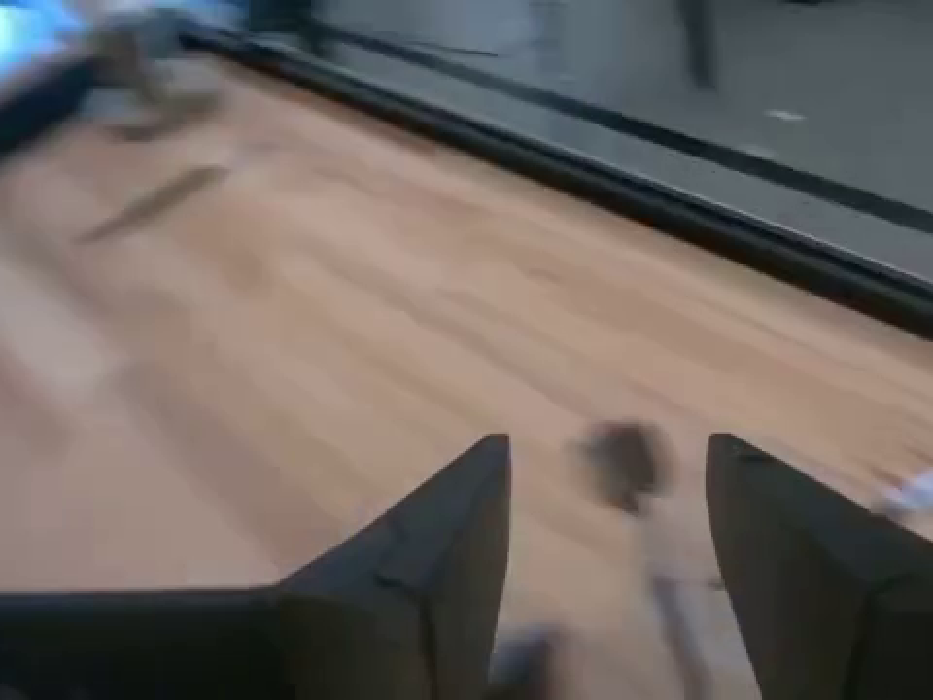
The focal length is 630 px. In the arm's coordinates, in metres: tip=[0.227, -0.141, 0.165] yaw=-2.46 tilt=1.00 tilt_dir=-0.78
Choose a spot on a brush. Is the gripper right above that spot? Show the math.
Brush: pixel (619, 463)
Where the gripper would land: (650, 664)
Error right in the image ≈ -0.008 m
Error up in the image ≈ 0.089 m
Image right, in the arm's axes = (cos(yaw), sin(yaw)) = (cos(-2.46), sin(-2.46)) = (-0.777, -0.630)
Image up, in the arm's axes = (-sin(yaw), cos(yaw)) = (0.630, -0.777)
Move = error right × image right + error up × image up = -0.008 × (-0.777, -0.630) + 0.089 × (0.630, -0.777) = (0.062, -0.064) m
New position = tip + move = (0.227, -0.141) + (0.062, -0.064) = (0.289, -0.205) m
Distance to move = √(0.062² + (-0.064)²) = 0.089 m
Lined up (within 0.02 m)? 0.089 ≥ 0.02, so no
